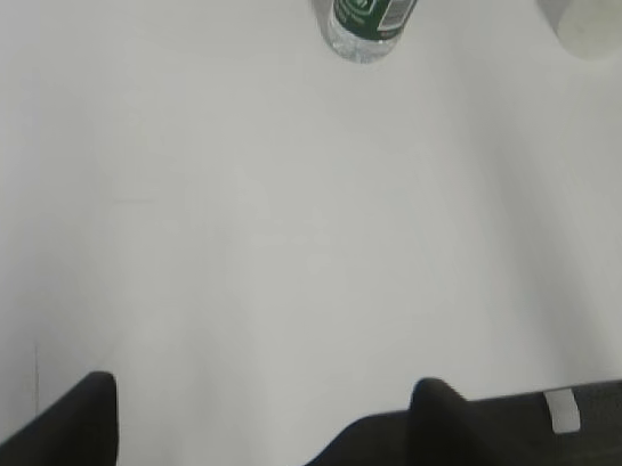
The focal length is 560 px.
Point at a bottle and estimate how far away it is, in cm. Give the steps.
Location: (364, 27)
Edge pixels: (328, 31), (402, 31)
Size in the image = 402 - 328 = 74 px
Real size ≈ 5.7 cm
Depth = focal length * real size / size in the image = 560 * 5.7 / 74 = 43.1 cm
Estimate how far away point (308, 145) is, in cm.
41.2
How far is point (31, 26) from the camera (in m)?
0.416
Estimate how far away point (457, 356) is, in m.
0.364
